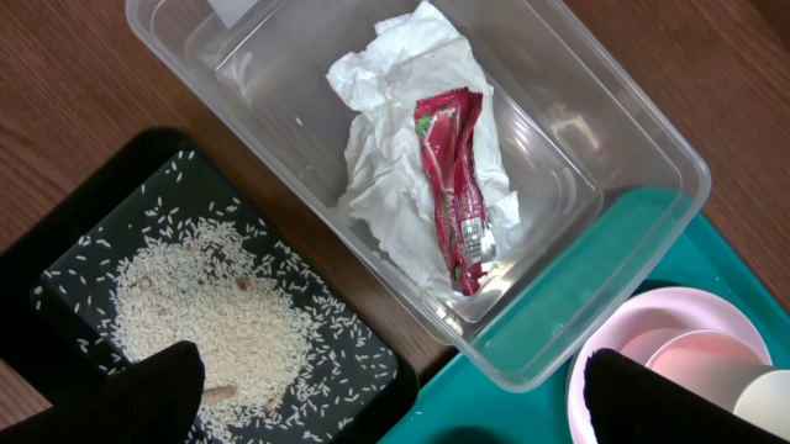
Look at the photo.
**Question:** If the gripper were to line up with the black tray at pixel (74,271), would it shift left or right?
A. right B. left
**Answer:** B.

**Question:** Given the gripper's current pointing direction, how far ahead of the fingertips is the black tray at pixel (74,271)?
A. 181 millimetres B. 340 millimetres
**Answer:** A.

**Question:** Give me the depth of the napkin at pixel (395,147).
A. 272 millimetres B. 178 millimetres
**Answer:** A.

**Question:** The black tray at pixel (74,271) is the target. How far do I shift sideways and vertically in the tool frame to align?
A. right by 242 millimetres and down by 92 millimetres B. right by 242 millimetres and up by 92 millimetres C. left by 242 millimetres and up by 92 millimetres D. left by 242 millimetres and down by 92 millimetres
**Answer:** D.

